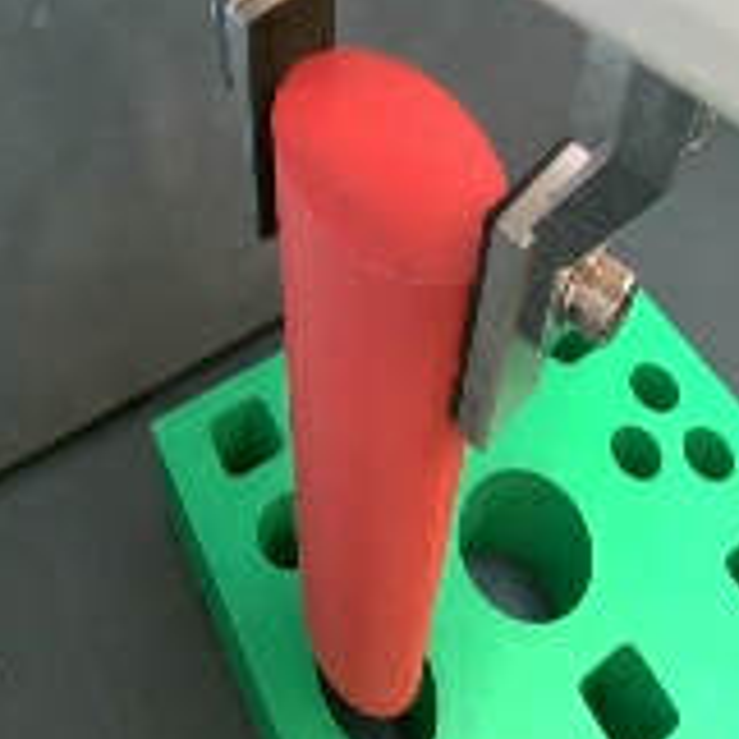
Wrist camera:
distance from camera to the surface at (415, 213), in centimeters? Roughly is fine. 13cm
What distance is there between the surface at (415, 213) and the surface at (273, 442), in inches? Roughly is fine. 8in
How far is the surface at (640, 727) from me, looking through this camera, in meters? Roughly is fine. 0.27m
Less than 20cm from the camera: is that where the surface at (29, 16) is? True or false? False
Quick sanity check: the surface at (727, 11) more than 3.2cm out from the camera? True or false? True
